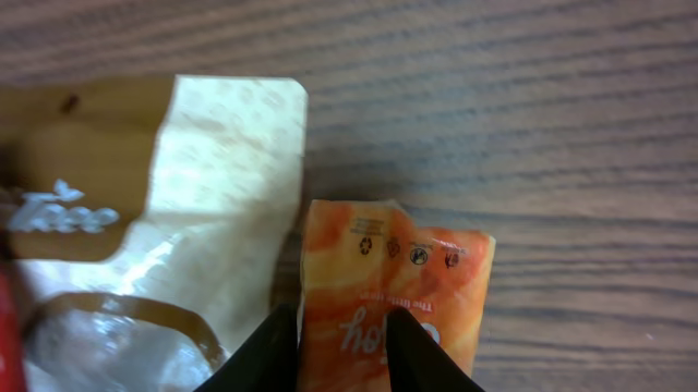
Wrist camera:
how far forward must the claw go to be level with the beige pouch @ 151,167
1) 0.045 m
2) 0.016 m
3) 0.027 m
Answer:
3
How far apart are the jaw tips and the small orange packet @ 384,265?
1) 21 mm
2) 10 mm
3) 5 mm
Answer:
1
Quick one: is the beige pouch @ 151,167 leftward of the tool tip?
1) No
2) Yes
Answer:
2
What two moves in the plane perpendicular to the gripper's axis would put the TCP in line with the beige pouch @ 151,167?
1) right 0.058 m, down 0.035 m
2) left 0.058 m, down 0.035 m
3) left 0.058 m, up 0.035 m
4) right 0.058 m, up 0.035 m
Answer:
3
